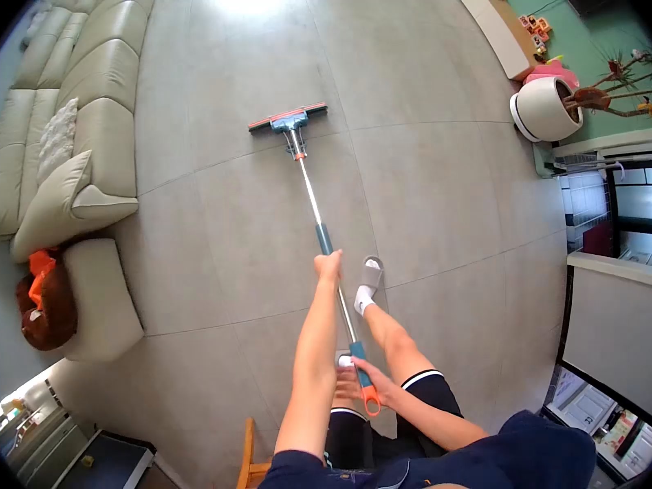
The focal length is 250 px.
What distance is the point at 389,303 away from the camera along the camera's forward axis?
124.0cm

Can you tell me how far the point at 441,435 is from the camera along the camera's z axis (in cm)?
34.5

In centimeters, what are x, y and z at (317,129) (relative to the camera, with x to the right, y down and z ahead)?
(-4.5, -56.9, 114.9)

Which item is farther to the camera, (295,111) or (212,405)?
(212,405)

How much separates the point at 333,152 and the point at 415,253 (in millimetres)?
646

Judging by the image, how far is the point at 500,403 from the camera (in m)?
1.33

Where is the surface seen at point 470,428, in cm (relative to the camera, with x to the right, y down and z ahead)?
(28.3, 35.5, 32.7)

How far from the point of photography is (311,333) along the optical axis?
0.43 meters

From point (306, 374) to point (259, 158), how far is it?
1019 millimetres

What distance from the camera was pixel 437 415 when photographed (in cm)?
38.9

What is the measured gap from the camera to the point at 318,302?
1.685 ft

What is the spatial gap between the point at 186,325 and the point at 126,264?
53.2cm

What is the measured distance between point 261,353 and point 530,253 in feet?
5.82

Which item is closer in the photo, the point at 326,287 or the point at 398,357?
the point at 326,287

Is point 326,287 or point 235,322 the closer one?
point 326,287

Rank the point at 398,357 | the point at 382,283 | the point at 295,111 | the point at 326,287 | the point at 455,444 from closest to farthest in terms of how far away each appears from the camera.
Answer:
the point at 455,444, the point at 326,287, the point at 398,357, the point at 295,111, the point at 382,283

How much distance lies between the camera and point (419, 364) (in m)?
0.62

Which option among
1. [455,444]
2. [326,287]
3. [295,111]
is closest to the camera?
[455,444]

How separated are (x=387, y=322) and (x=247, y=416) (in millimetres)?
1170

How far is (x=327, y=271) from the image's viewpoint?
1.930 feet

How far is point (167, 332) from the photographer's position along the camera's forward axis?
1.15m

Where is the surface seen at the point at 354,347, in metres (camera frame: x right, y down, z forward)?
(0.066, 0.236, 0.543)

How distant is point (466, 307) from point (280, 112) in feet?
4.77
